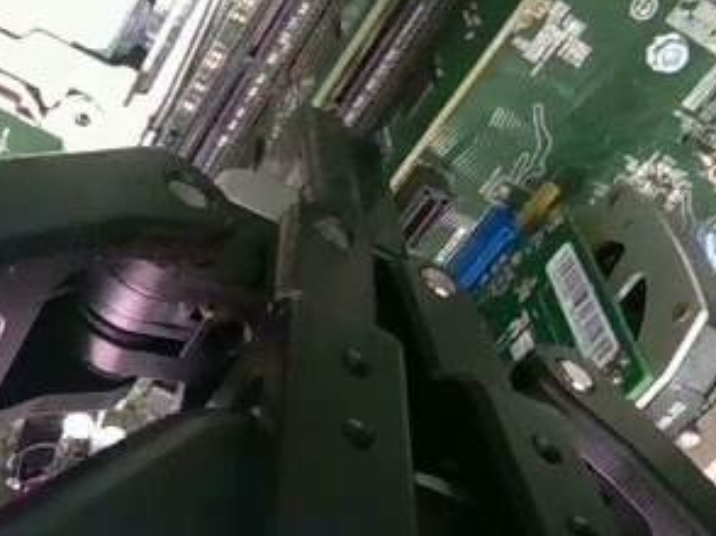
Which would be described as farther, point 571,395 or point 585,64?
point 585,64

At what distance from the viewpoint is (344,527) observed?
0.08 metres

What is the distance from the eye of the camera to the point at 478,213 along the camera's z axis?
0.724 ft

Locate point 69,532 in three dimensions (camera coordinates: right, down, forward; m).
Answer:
(-0.021, 0.019, 0.070)

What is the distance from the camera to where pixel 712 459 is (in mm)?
245

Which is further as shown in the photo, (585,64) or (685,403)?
(585,64)

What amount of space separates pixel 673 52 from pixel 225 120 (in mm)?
93

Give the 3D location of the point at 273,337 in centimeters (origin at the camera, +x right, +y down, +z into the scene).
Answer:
(-0.9, 0.7, 10.1)

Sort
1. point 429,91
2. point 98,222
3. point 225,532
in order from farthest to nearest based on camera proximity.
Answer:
point 429,91 → point 98,222 → point 225,532

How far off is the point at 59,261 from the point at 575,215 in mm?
127

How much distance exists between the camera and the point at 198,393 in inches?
4.62

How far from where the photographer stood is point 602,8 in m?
0.20

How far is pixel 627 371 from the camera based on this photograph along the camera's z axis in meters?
0.16

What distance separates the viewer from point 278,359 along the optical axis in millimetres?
96

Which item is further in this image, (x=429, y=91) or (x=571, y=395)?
(x=429, y=91)

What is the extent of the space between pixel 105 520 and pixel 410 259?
0.07 metres

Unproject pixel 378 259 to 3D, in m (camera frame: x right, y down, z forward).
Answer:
(0.003, -0.001, 0.134)

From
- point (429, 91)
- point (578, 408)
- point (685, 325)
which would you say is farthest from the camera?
point (429, 91)

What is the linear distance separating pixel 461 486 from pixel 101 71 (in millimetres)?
126

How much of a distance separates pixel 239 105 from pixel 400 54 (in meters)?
0.04

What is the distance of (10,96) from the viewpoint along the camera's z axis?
0.20m

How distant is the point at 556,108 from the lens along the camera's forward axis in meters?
0.21
